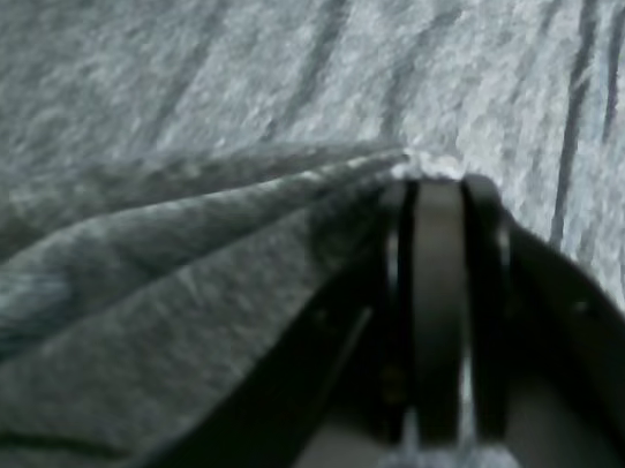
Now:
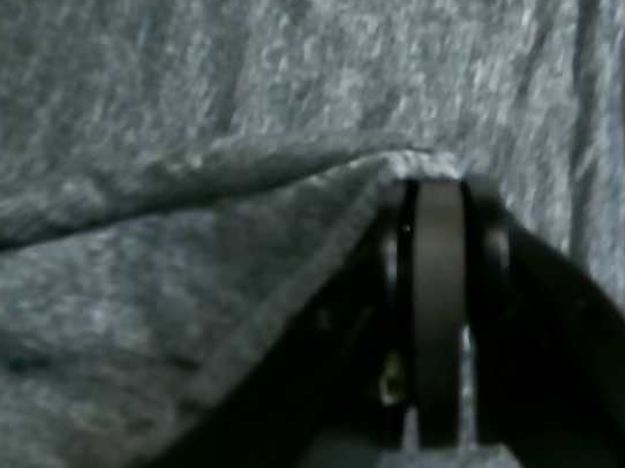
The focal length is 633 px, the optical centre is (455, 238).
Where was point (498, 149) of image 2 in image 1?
[524, 60]
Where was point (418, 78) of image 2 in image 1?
[474, 1]
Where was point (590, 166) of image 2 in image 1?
[584, 79]
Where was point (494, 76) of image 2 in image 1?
[526, 11]
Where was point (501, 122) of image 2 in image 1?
[527, 42]
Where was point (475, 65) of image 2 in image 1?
[515, 1]
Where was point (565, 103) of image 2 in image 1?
[572, 39]
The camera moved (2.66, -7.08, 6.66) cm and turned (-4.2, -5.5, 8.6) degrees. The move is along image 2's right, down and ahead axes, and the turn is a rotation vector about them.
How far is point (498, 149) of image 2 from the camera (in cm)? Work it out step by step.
Same point in image 1: (524, 60)
Lens distortion: small
Corrected for the turn = (524, 60) rotated by (4.2, 5.5, -8.6) degrees = (556, -7)
Shift in y = -7 − 149 = -156 px
Pixels from centre = -7 − 238 = -245 px
Depth = (focal length × move down − pixels from centre × move ahead) ÷ shift = (633 × (-7.08) − (-245) × 6.66) ÷ (-156) = (-4481.64 − (-1631.7)) ÷ (-156) = -2849.94 ÷ (-156) = 18.3 cm
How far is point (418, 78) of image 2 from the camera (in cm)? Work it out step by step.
Same point in image 1: (474, 1)
Lens distortion: small
Corrected for the turn = (474, 1) rotated by (4.2, 5.5, -8.6) degrees = (496, -60)
Shift in y = -60 − 78 = -138 px
Pixels from centre = -60 − 238 = -298 px
Depth = (focal length × move down − pixels from centre × move ahead) ÷ shift = (633 × (-7.08) − (-298) × 6.66) ÷ (-138) = (-4481.64 − (-1984.68)) ÷ (-138) = -2496.96 ÷ (-138) = 18.1 cm
